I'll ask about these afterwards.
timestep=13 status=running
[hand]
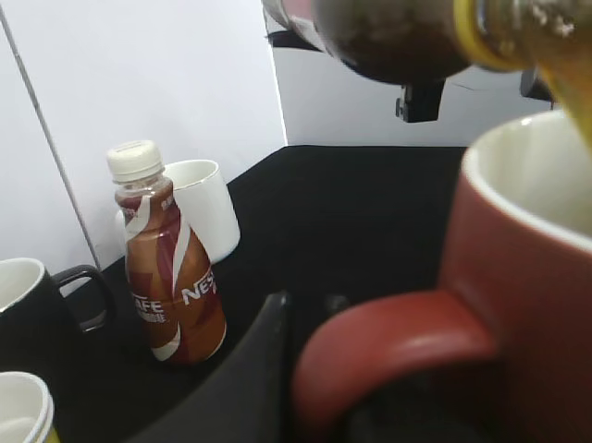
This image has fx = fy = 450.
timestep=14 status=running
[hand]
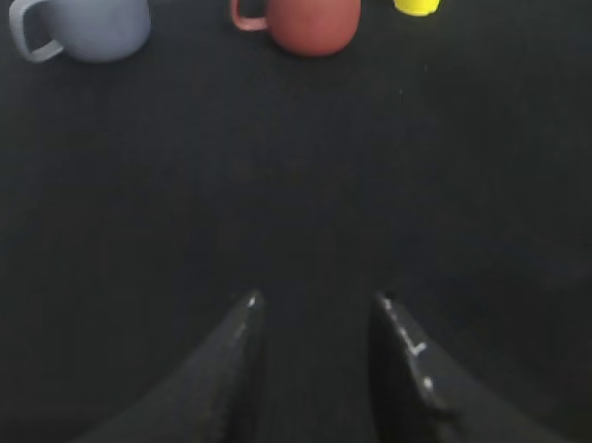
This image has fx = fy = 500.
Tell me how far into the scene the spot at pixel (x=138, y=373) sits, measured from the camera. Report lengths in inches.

11.3

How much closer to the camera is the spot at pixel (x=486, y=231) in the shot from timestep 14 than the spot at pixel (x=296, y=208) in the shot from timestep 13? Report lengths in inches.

7.8

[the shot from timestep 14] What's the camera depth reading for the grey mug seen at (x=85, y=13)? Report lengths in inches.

16.3

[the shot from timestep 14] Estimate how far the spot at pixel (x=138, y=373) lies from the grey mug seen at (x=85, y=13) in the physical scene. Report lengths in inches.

11.7

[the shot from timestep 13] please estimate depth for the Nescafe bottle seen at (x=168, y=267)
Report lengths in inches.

12.1

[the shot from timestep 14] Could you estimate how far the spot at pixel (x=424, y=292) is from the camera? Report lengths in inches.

12.7

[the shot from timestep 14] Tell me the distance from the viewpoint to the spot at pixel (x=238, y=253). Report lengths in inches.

13.2

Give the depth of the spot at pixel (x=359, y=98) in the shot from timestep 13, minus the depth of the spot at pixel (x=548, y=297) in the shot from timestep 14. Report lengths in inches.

15.8

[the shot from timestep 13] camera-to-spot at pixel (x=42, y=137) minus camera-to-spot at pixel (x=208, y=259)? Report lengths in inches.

3.5

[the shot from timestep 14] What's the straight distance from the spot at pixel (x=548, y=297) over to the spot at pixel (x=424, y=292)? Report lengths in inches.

3.1

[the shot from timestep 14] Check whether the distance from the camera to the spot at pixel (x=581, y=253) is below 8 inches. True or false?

False

